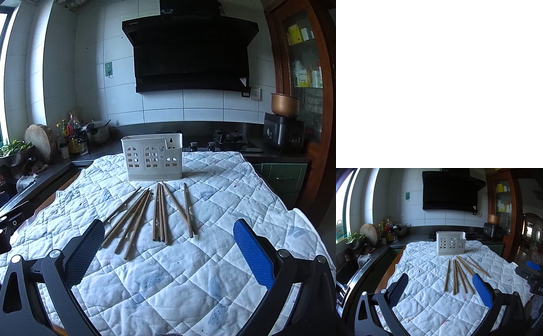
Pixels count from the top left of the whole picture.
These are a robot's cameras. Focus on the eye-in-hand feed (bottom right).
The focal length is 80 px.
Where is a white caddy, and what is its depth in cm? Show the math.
Location: (450, 245)
Edges: (436, 243), (465, 243)
Size in the image = 465 - 436 = 29 px
Physical size: about 18.9 cm
Distance from the camera = focal length * physical size / size in the image = 80 * 18.9 / 29 = 52.1 cm
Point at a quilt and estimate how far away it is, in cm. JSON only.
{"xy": [426, 303], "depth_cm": 21.3}
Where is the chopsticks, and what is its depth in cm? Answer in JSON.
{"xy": [459, 275], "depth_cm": 34.0}
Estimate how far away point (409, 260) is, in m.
0.454
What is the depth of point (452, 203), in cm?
105.7
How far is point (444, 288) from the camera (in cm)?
26.5
